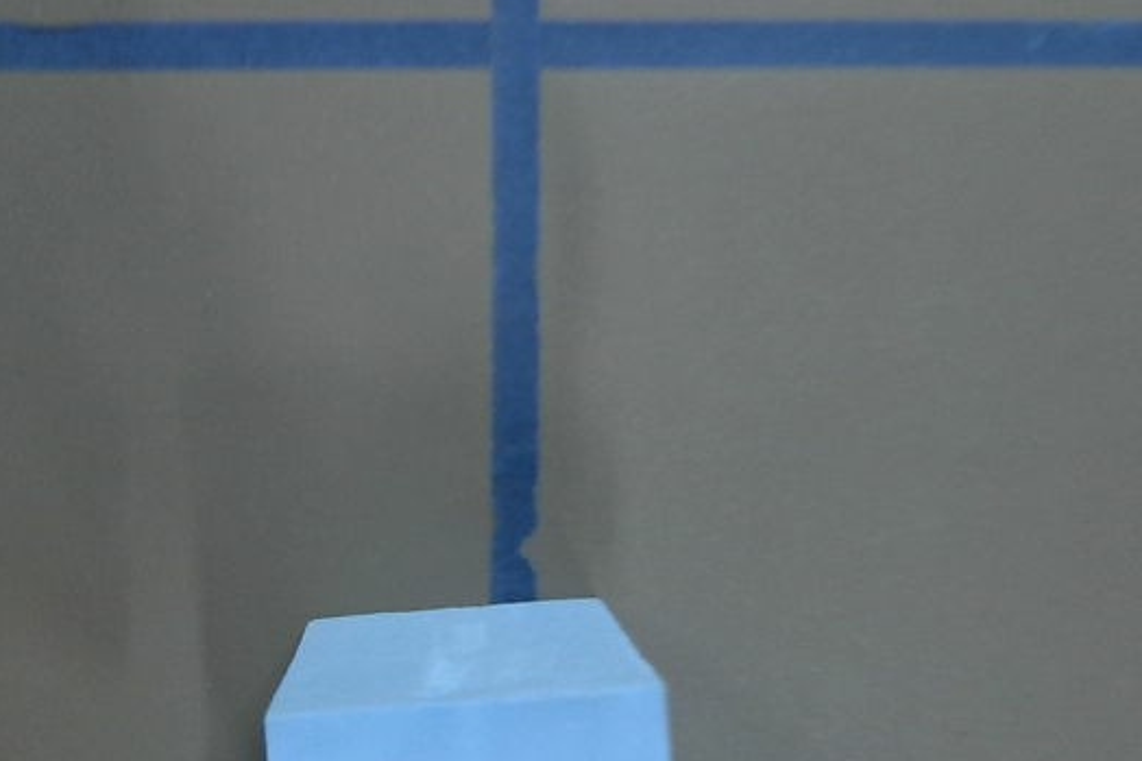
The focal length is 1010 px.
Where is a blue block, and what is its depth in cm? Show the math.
Pixel: (476, 740)
Opposite edges: (266, 735), (667, 735)
Apparent span = 667 - 266 = 401 px
True span ~ 5.9 cm
Distance from the camera = focal length * true span / apparent span = 1010 * 5.9 / 401 = 14.9 cm
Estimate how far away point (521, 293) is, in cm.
21.2
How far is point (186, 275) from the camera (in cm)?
21.1
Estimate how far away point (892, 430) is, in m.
0.21
